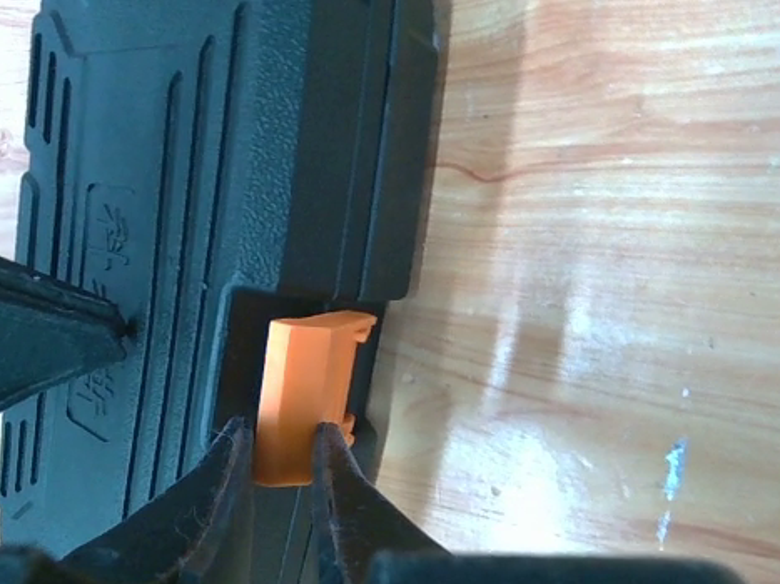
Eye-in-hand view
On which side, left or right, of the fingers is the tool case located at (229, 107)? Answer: left
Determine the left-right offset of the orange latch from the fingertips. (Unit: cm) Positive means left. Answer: -0.6
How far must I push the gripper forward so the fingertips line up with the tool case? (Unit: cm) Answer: 6.9
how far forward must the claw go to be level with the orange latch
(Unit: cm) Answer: 0.9
